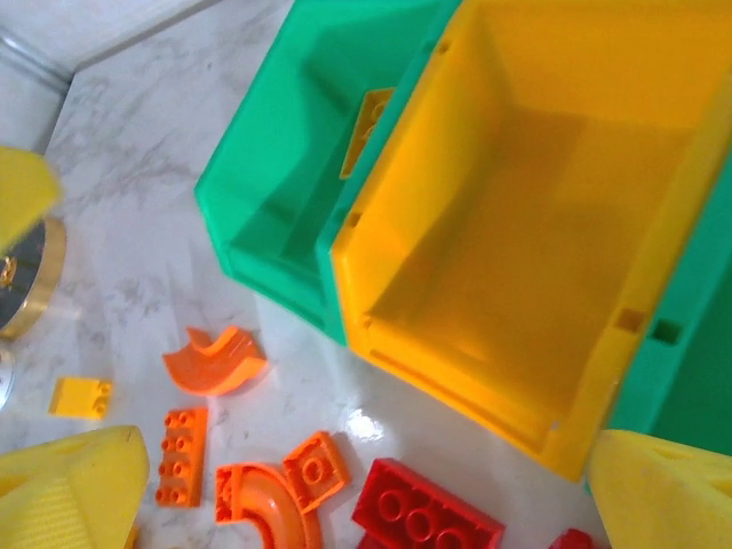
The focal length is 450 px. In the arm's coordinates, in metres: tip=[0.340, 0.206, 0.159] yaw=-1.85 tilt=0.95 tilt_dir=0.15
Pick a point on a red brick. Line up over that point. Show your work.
Red brick: pixel (426, 520)
Going straight down, the gripper lands at: (527, 461)
Gap right in the picture ≈ -0.045 m
Gap up in the picture ≈ -0.025 m
Picture right, in the arm's axes = (cos(yaw), sin(yaw)) = (cos(-1.85), sin(-1.85)) = (-0.276, -0.961)
Picture up, in the arm's axes = (-sin(yaw), cos(yaw)) = (0.961, -0.276)
Move = gap right × picture right + gap up × picture up = -0.045 × (-0.276, -0.961) + (-0.025) × (0.961, -0.276) = (-0.012, 0.050) m
Goal = tip + move = (0.340, 0.206) + (-0.012, 0.050) = (0.328, 0.256) m
Length of the move = √((-0.012)² + 0.050²) = 0.051 m
Lined up to begin with (within 0.02 m)? 0.051 ≥ 0.02, so no
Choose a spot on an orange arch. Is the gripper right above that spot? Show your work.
Orange arch: pixel (215, 358)
Going straight down, the gripper lands at: (527, 461)
Gap right in the picture ≈ -0.198 m
Gap up in the picture ≈ 0.067 m
Picture right, in the arm's axes = (cos(yaw), sin(yaw)) = (cos(-1.85), sin(-1.85)) = (-0.276, -0.961)
Picture up, in the arm's axes = (-sin(yaw), cos(yaw)) = (0.961, -0.276)
Move = gap right × picture right + gap up × picture up = -0.198 × (-0.276, -0.961) + 0.067 × (0.961, -0.276) = (0.119, 0.172) m
Goal = tip + move = (0.340, 0.206) + (0.119, 0.172) = (0.459, 0.378) m
Length of the move = √(0.119² + 0.172²) = 0.209 m
Lined up (within 0.02 m)? 0.209 ≥ 0.02, so no
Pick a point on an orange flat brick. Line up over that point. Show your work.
Orange flat brick: pixel (184, 454)
Going straight down, the gripper lands at: (527, 461)
Gap right in the picture ≈ -0.222 m
Gap up in the picture ≈ 0.005 m
Picture right, in the arm's axes = (cos(yaw), sin(yaw)) = (cos(-1.85), sin(-1.85)) = (-0.276, -0.961)
Picture up, in the arm's axes = (-sin(yaw), cos(yaw)) = (0.961, -0.276)
Move = gap right × picture right + gap up × picture up = -0.222 × (-0.276, -0.961) + 0.005 × (0.961, -0.276) = (0.066, 0.212) m
Goal = tip + move = (0.340, 0.206) + (0.066, 0.212) = (0.406, 0.418) m
Length of the move = √(0.066² + 0.212²) = 0.222 m
Lined up to begin with (within 0.02 m)? 0.222 ≥ 0.02, so no
